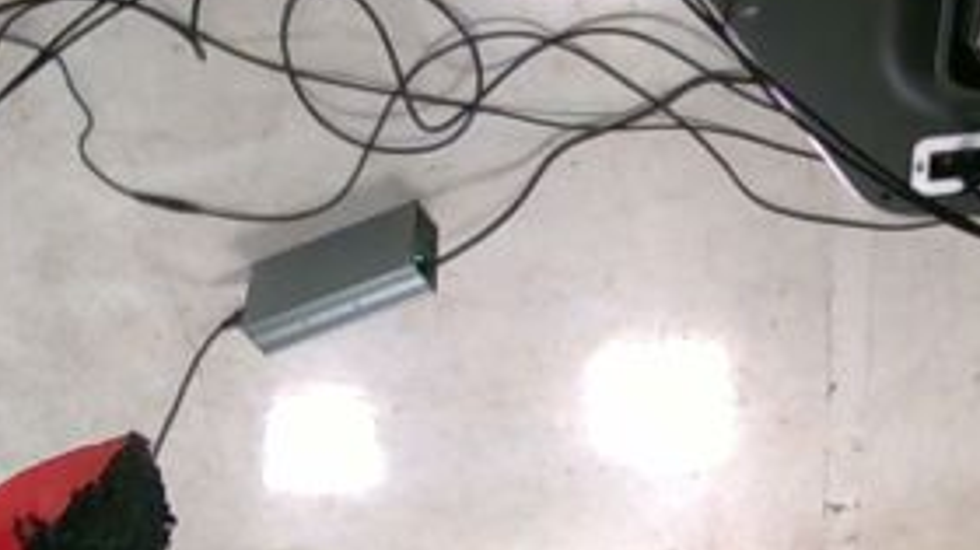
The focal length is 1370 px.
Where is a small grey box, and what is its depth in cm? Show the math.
Location: (351, 275)
Opposite edges: (243, 314), (436, 241)
Span in the image = sqrt((436 - 243)**2 + (314 - 241)**2) = 206 px
Actual span ~ 21.8 cm
Depth = focal length * actual span / span in the image = 1370 * 21.8 / 206 = 145.0 cm
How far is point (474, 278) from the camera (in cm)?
152.6
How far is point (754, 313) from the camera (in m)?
1.600
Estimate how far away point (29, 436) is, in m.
1.642
